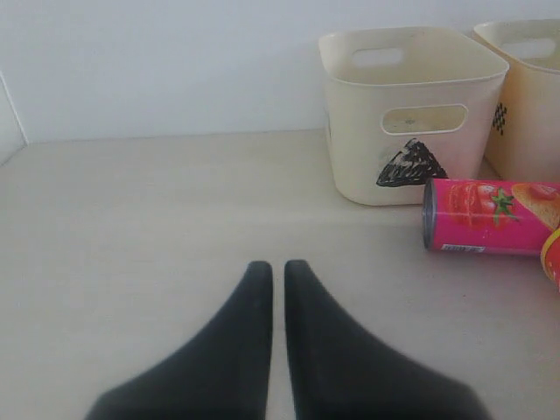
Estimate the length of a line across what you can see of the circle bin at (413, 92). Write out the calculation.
Real size ≈ 16.2 cm
Edge pixels: (328, 119), (493, 111)
Size in the image = √((493 - 328)² + (119 - 111)²) = 165 px
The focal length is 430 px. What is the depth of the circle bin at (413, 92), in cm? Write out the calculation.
Distance = focal length × real size / size in the image = 430 × 16.2 / 165 = 42.2 cm
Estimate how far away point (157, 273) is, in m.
0.414
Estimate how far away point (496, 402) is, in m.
0.283
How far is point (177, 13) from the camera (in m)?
0.612
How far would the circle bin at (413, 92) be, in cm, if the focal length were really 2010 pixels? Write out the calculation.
Distance = focal length × real size / size in the image = 2010 × 16.2 / 165 = 197.3 cm
